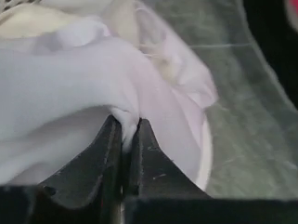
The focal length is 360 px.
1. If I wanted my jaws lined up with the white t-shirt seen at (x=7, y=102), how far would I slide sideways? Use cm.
5.6 centimeters left, roughly.
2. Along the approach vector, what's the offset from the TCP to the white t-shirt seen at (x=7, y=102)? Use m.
It's 0.014 meters.
